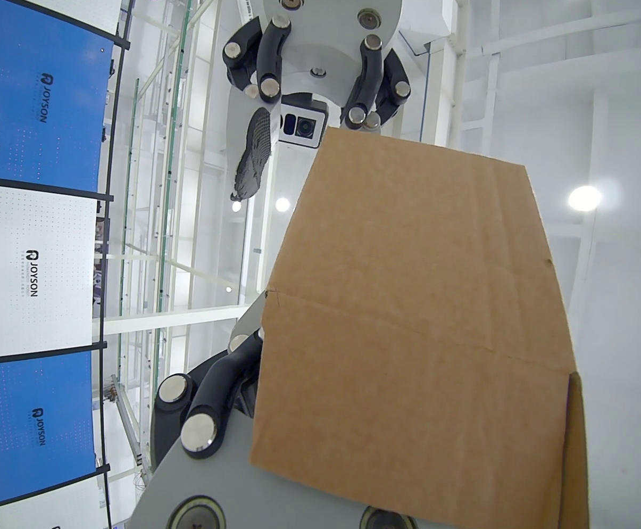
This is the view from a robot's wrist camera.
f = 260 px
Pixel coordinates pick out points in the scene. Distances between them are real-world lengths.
Query: I'd like to know the distance between pixel (542, 60) and pixel (80, 331). Use a full sentence.
Result: The vector from pixel (542, 60) to pixel (80, 331) has a length of 5.53m.
Query: what's the real distance pixel (415, 36) to pixel (151, 300)
Use a full sentence.
Result: Taking depth into account, pixel (415, 36) and pixel (151, 300) are 5.95m apart.
Query: Does the gap between the lens and pixel (415, 36) exceed 2m? Answer yes or no.
Result: Yes
